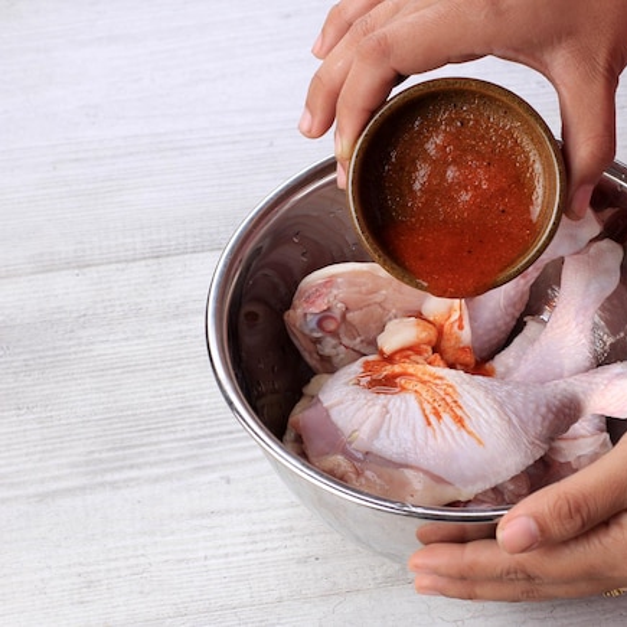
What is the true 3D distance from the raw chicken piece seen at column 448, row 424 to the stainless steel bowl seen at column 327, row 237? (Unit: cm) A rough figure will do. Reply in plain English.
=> roughly 11 cm
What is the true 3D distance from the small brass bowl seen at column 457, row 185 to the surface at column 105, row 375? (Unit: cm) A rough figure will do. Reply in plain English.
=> roughly 21 cm
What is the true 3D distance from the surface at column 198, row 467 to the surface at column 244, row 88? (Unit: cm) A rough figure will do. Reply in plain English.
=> roughly 22 cm
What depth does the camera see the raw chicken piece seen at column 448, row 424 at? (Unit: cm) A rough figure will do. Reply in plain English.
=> Estimated at 61 cm.
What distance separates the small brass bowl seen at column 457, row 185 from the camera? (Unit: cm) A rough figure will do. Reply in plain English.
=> The small brass bowl seen at column 457, row 185 sits about 58 cm away.
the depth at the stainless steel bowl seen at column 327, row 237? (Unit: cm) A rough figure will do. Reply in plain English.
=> Around 67 cm.
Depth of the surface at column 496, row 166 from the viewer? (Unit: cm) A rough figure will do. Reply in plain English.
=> 58 cm.
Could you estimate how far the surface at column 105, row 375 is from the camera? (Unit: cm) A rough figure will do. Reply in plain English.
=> About 70 cm from the camera.
